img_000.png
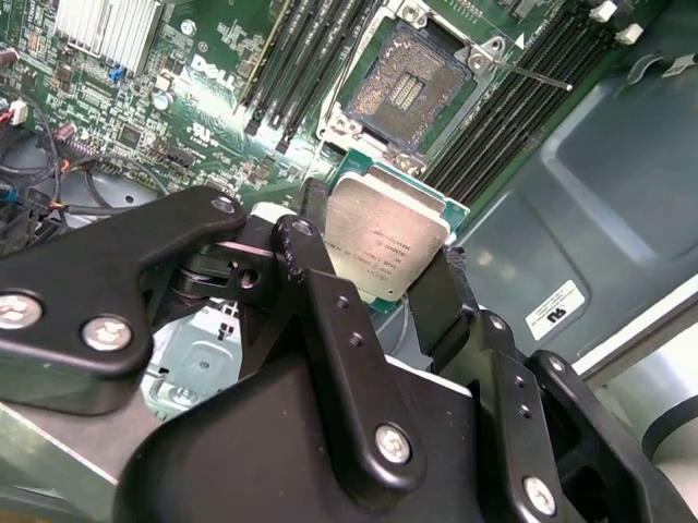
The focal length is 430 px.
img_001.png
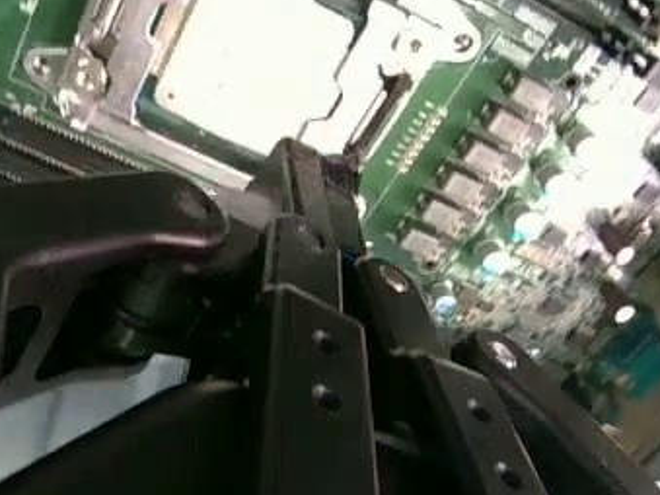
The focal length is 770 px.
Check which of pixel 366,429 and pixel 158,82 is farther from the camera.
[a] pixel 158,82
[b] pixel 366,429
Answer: [a] pixel 158,82
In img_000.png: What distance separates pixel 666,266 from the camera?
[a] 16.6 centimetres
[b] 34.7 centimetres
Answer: [a] 16.6 centimetres
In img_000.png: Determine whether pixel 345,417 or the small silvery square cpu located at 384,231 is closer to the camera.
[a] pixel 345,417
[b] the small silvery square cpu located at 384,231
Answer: [a] pixel 345,417
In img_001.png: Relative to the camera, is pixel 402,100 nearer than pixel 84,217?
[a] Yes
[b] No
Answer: [b] No
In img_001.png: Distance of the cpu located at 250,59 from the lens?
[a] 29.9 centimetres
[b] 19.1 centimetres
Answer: [b] 19.1 centimetres
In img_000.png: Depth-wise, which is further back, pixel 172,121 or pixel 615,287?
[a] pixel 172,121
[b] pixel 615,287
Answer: [a] pixel 172,121
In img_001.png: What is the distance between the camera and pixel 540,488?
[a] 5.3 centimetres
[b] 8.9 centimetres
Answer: [b] 8.9 centimetres
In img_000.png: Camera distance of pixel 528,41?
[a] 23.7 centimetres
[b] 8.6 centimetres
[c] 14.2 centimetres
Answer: [a] 23.7 centimetres
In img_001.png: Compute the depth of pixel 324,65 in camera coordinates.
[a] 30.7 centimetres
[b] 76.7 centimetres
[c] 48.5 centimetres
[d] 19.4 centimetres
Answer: [d] 19.4 centimetres
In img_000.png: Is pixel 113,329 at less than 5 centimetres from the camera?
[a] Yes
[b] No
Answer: [b] No
